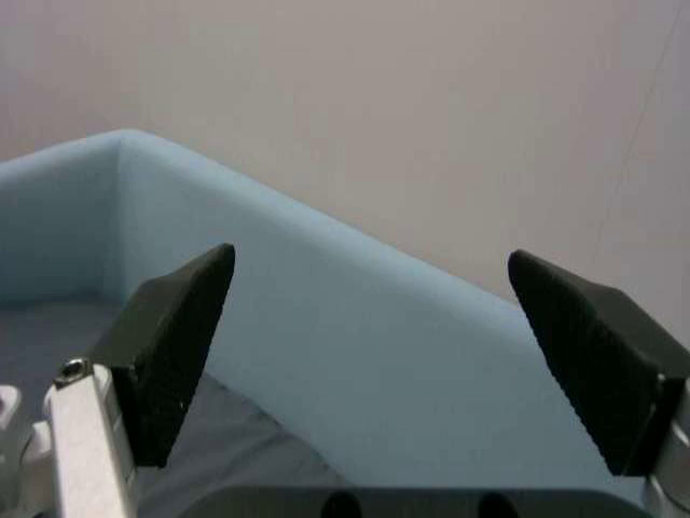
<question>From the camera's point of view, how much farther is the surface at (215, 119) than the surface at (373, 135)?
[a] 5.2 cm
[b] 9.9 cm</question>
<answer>[b] 9.9 cm</answer>
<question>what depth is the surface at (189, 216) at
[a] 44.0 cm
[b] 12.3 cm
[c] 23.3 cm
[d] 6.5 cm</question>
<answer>[a] 44.0 cm</answer>
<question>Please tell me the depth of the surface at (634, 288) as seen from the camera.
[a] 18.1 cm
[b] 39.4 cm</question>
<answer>[b] 39.4 cm</answer>
